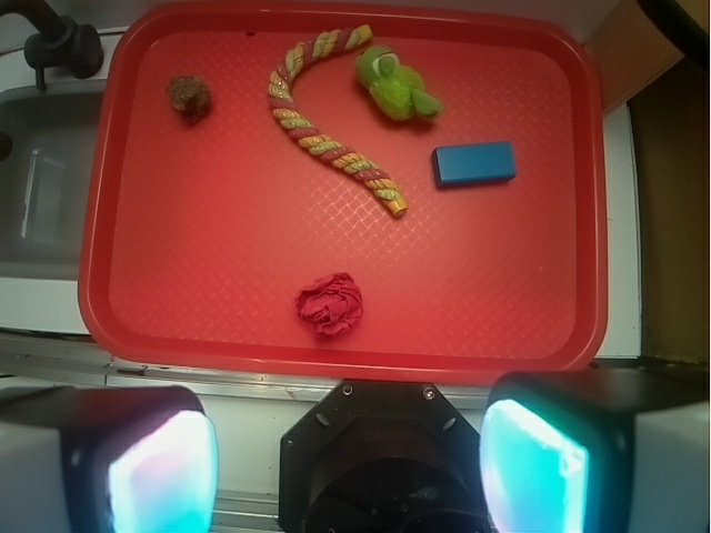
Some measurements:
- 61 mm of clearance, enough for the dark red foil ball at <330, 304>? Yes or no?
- yes
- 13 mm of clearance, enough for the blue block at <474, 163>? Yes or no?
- no
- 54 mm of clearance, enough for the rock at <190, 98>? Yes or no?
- yes
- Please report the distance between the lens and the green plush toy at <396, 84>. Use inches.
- about 10.4 in
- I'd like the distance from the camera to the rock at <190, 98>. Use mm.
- about 279 mm
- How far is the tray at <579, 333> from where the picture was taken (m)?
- about 0.279 m
